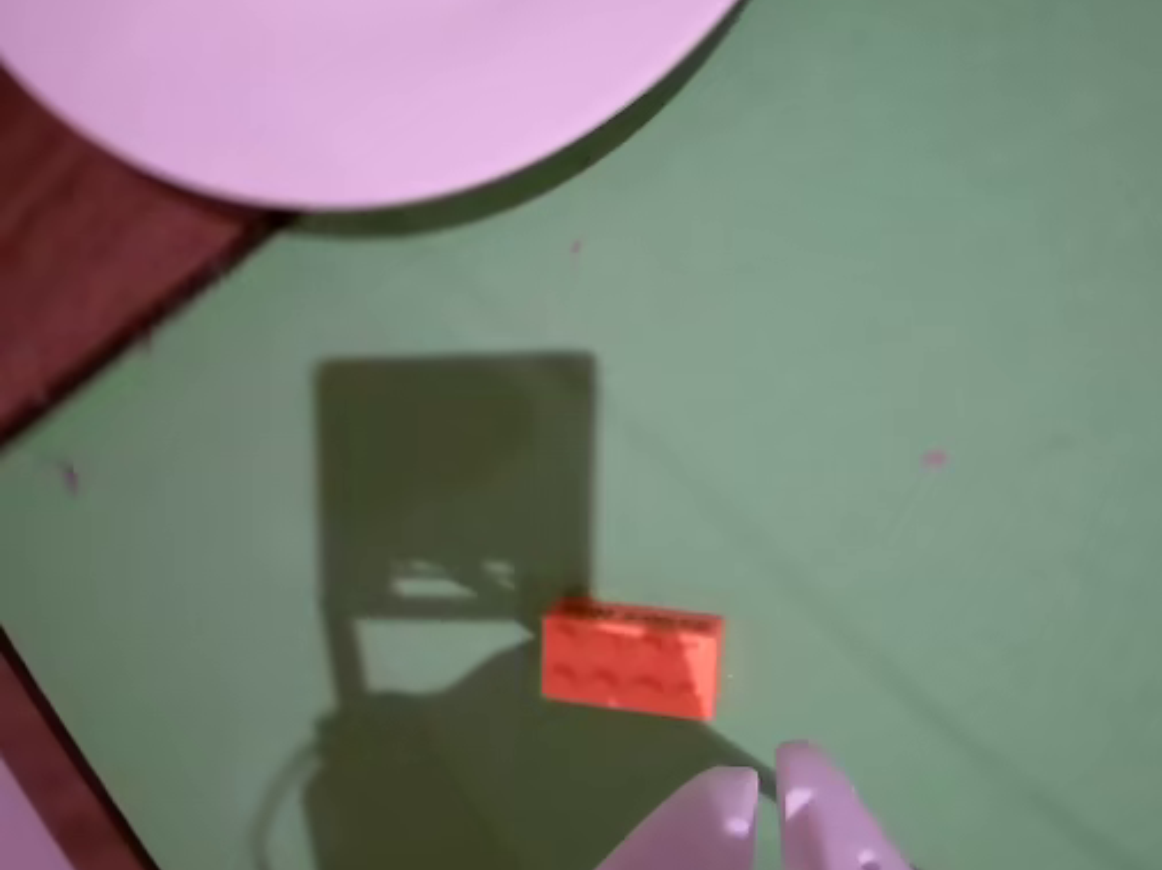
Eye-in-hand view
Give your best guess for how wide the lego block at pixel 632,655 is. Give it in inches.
0.8 in.

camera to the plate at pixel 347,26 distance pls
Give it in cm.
15.5 cm.

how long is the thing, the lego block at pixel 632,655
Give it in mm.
36 mm.

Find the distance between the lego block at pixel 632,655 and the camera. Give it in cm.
15.5 cm.

